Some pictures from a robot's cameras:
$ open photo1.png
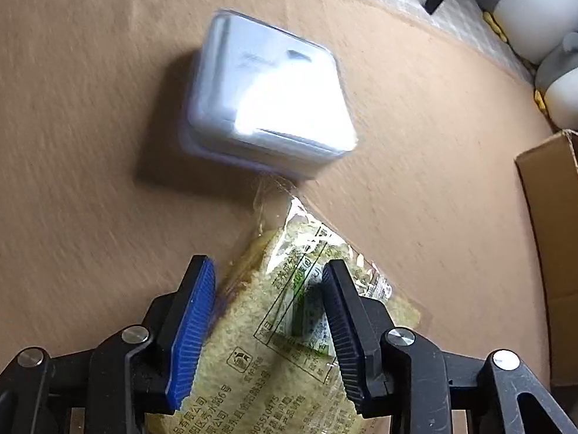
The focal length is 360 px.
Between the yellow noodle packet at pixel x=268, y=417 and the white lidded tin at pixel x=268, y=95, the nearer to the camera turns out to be the yellow noodle packet.
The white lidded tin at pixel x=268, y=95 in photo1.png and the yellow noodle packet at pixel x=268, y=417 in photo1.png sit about 125 millimeters from each other.
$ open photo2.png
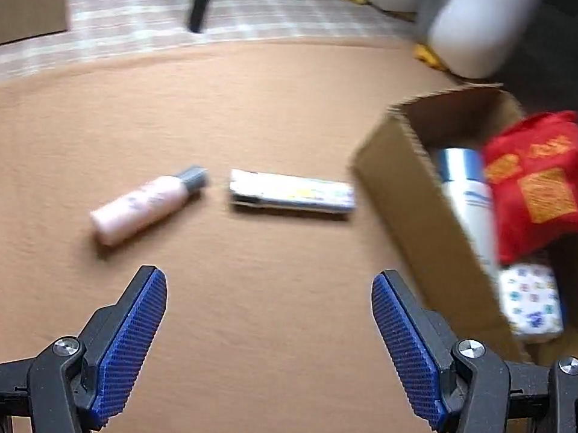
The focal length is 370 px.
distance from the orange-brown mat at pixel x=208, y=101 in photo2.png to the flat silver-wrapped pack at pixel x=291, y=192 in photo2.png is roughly 95 millimeters
